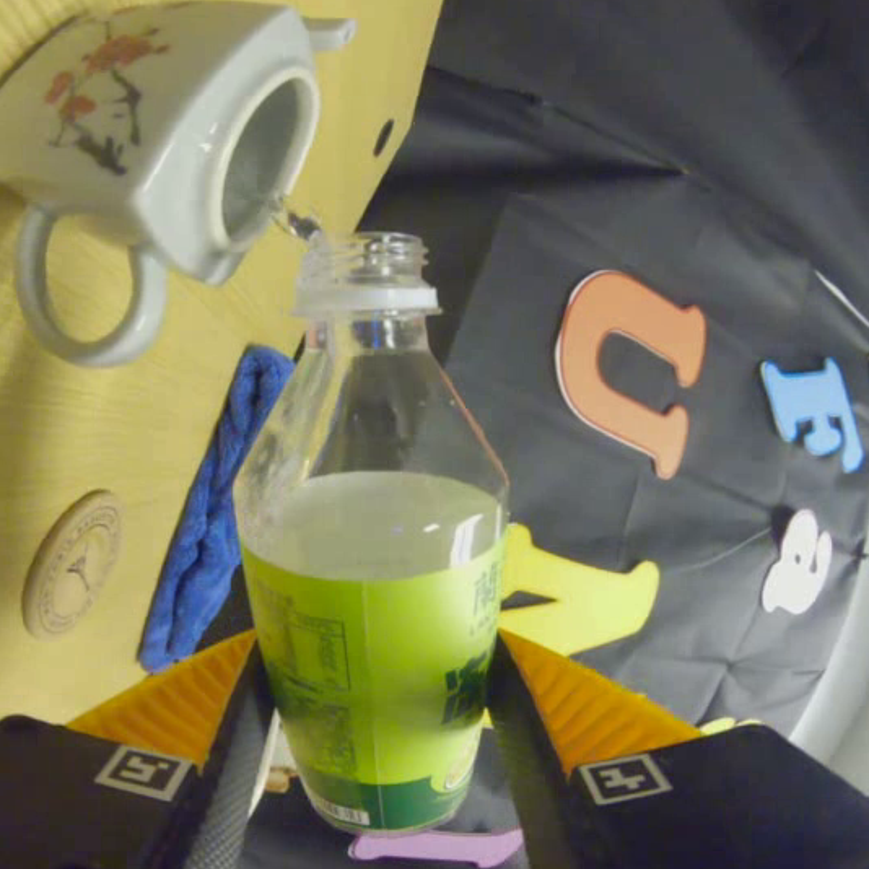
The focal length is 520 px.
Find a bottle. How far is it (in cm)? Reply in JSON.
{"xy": [368, 482], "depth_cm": 9.6}
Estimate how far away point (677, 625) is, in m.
0.730
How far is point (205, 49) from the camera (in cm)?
7.2
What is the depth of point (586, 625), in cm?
68.1
